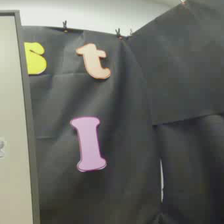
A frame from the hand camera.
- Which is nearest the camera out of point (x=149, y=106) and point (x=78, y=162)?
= point (x=78, y=162)
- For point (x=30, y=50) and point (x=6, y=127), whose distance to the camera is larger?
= point (x=30, y=50)
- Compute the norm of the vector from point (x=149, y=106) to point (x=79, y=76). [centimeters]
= 47.2
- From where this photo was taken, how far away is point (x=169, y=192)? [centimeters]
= 118.7
